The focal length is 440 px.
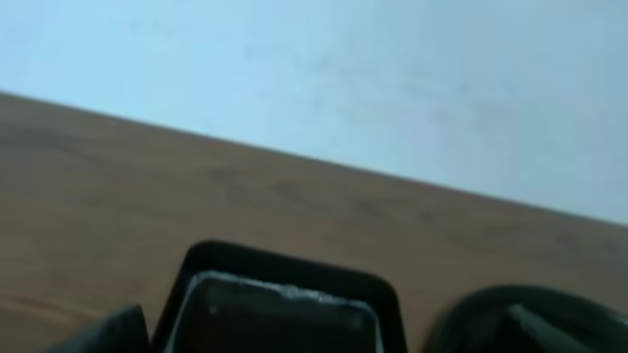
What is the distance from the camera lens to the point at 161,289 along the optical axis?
37.0 cm

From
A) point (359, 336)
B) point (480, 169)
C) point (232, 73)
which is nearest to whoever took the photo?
point (359, 336)

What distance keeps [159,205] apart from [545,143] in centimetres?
55.8

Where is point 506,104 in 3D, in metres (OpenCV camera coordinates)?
(0.276, -0.104, 0.621)

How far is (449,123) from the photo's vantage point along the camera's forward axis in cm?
62.9

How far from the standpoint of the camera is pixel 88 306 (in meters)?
0.338

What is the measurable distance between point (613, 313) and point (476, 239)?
0.555ft

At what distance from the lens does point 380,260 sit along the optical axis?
483 mm

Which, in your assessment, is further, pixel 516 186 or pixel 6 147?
pixel 516 186

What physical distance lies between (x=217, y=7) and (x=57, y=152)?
249 mm

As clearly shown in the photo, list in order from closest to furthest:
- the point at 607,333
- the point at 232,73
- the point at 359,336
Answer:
1. the point at 359,336
2. the point at 607,333
3. the point at 232,73

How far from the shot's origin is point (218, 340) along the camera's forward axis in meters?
0.338

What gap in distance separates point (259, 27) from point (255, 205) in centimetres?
22.1

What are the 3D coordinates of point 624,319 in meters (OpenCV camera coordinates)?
(0.344, 0.159, 0.472)

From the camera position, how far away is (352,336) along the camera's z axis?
37.6cm

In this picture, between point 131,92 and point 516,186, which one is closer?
point 131,92

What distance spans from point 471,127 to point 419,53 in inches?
5.59

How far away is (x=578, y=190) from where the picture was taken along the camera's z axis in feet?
2.328

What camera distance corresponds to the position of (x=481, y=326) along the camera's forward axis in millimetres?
420

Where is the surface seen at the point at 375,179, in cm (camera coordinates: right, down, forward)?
(9.0, 0.5, 64.2)

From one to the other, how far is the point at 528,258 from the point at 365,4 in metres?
0.390

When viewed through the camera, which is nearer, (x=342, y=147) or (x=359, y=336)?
(x=359, y=336)

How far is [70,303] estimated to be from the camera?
1.100ft
